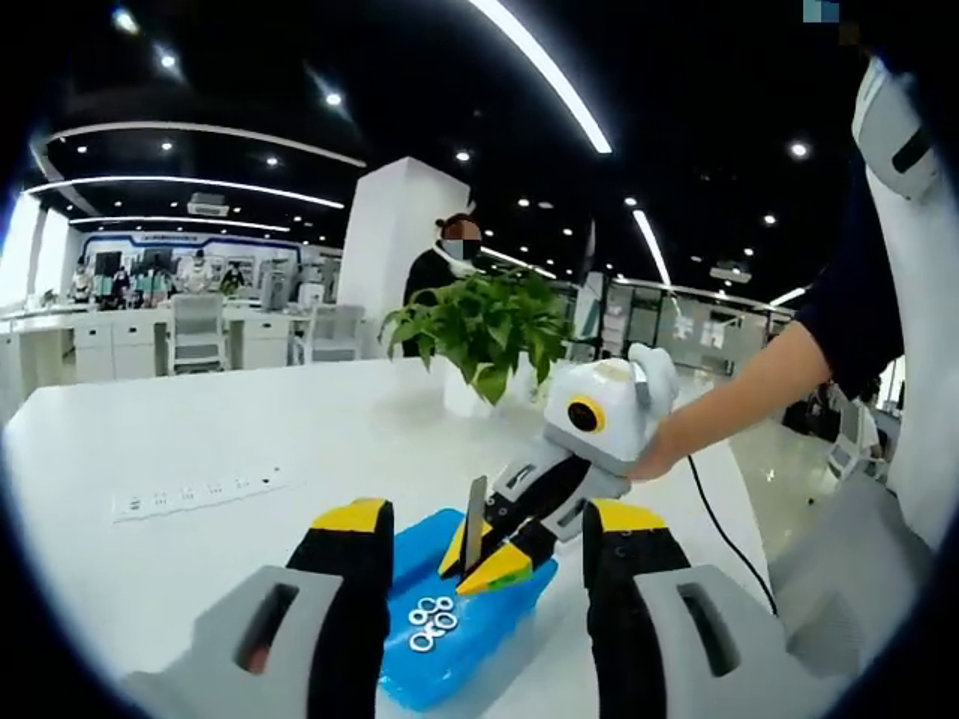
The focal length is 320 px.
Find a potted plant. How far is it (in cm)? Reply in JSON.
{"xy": [480, 330], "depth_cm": 58.4}
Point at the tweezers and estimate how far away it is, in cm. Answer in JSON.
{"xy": [475, 525], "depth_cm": 16.9}
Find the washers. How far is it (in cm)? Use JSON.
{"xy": [433, 619], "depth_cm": 18.6}
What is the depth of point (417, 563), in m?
0.240
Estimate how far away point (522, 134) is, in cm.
264.8
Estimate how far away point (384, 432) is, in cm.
54.2
